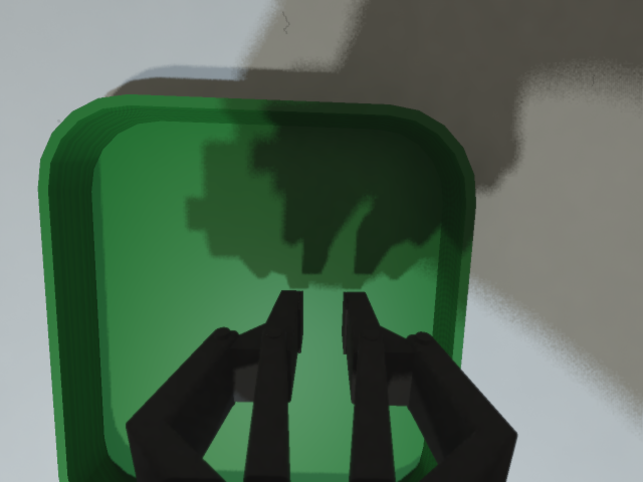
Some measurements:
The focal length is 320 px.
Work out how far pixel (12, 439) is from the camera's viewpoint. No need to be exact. 0.17 m
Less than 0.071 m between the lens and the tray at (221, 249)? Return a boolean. false
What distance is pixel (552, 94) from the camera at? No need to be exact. 0.15 m
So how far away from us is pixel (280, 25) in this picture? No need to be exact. 0.14 m
